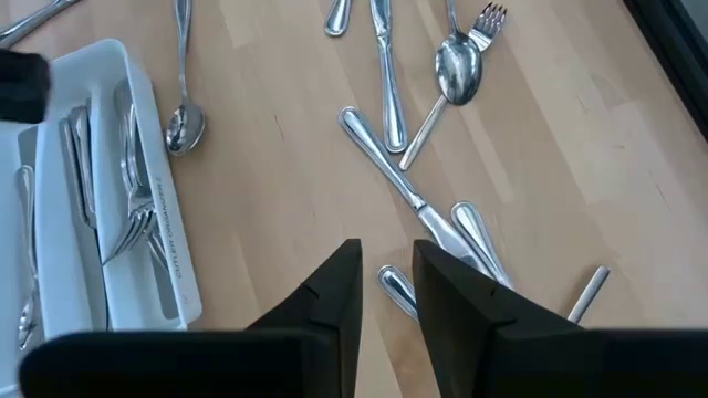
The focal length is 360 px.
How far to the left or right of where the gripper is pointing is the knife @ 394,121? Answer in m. Probably 0.027 m to the right.
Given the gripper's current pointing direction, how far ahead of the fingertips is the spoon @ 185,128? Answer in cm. 24.2 cm forward.
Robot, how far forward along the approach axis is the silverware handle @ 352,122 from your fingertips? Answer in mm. The silverware handle @ 352,122 is 231 mm ahead.
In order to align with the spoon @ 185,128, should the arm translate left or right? It's left for the spoon @ 185,128.
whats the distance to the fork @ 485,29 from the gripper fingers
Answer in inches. 11.4 in from the fingertips.
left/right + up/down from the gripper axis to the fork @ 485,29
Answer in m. It's 0.107 m to the right and 0.085 m up in the gripper's frame.
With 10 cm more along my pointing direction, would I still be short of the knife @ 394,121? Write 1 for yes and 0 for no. 1
